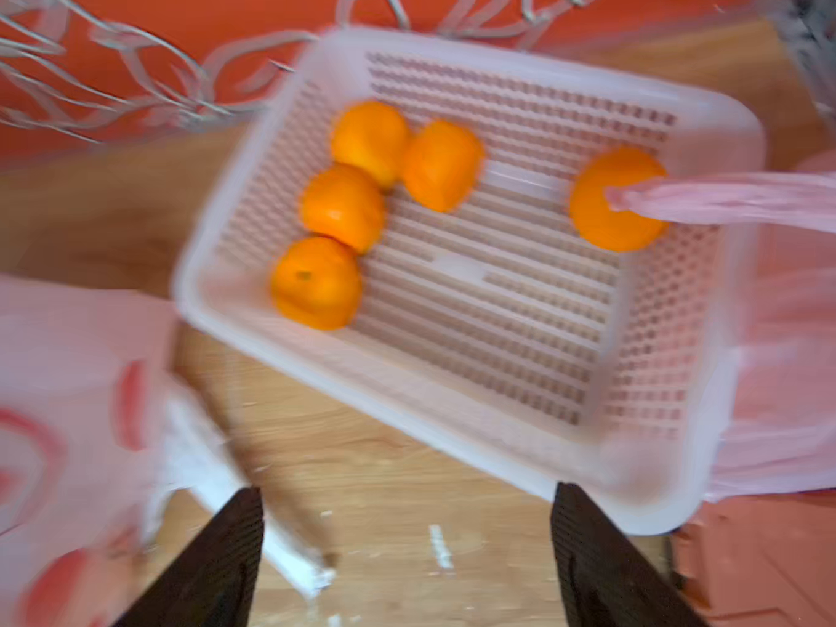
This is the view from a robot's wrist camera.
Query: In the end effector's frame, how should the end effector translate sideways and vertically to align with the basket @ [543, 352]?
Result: Shift 107 millimetres right and 117 millimetres down.
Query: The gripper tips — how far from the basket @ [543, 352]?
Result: Looks like 266 millimetres.
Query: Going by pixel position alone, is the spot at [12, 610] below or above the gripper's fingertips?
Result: The spot at [12, 610] appears below the gripper's fingertips in the photo.
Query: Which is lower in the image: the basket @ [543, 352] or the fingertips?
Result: In the image, the fingertips appear lower than the basket @ [543, 352].
